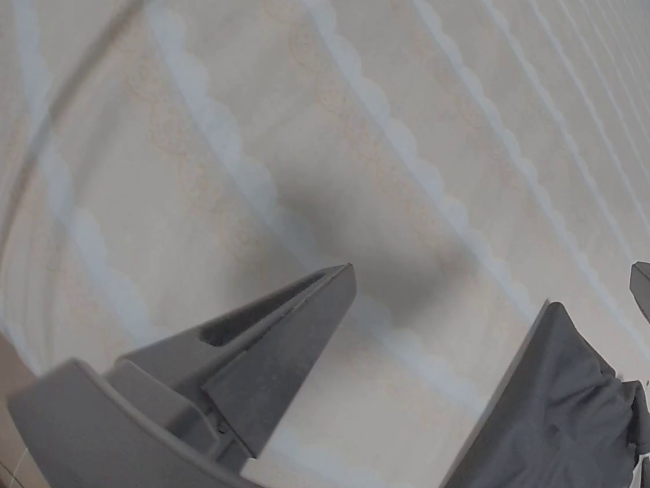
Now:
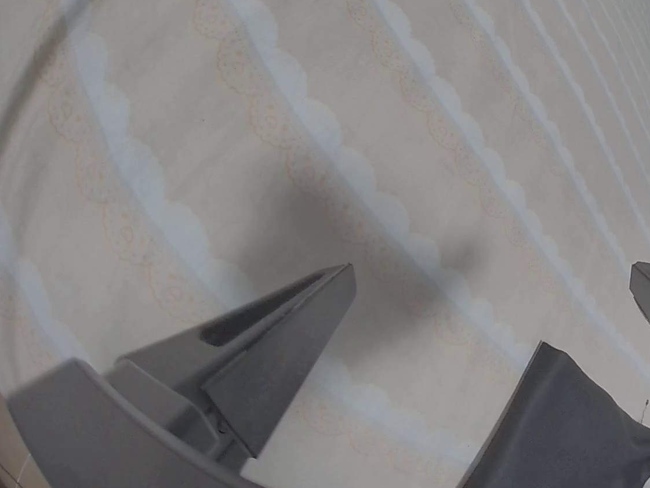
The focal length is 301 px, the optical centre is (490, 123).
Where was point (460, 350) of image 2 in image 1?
[483, 303]
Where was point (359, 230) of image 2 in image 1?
[403, 188]
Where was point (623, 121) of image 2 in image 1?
[621, 116]
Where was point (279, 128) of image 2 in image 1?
[340, 100]
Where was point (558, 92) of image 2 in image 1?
[563, 86]
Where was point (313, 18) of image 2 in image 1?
[364, 11]
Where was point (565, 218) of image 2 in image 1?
[570, 196]
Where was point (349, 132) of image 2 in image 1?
[396, 107]
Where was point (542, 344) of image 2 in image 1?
[550, 304]
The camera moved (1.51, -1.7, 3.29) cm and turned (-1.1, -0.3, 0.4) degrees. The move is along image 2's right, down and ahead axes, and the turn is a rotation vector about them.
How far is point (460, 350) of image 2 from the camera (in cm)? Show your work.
Same point in image 1: (483, 303)
Lens distortion: too large to triangulate
Estimated depth ≈ 15.1 cm
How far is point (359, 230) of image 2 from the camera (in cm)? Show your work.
Same point in image 1: (403, 188)
Lens distortion: too large to triangulate
Estimated depth ≈ 13.3 cm
